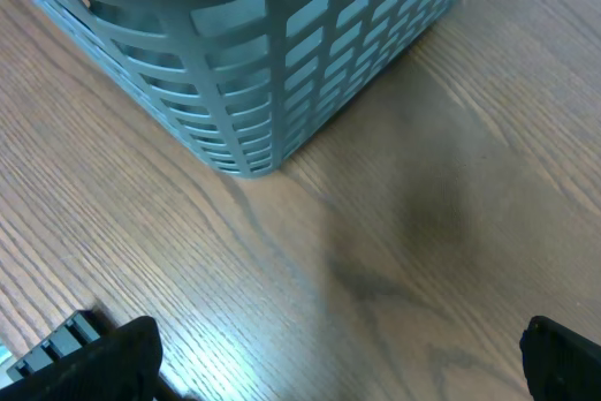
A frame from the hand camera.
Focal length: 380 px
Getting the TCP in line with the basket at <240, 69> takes 4 centimeters left and 5 centimeters up.
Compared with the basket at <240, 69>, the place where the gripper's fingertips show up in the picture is lower.
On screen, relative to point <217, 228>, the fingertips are lower.
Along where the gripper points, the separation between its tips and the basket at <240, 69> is 11 centimeters.
